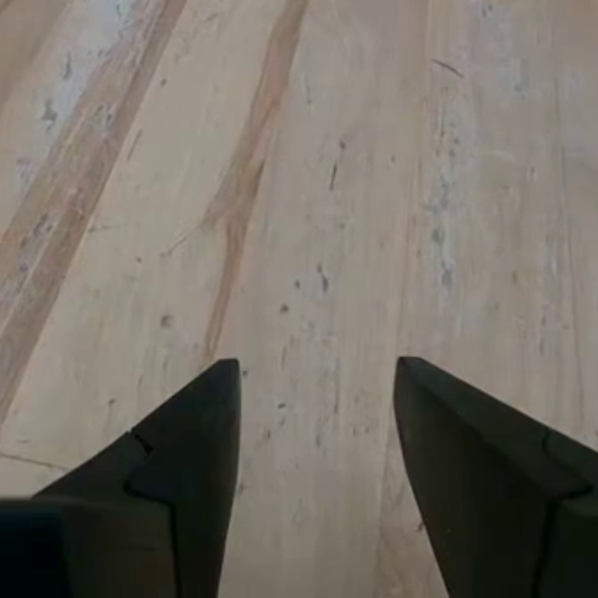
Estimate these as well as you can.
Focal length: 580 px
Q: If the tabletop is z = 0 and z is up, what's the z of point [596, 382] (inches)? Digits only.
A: 0.0
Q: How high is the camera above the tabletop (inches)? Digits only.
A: 5.5
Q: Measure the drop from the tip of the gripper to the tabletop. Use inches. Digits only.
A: 1.4
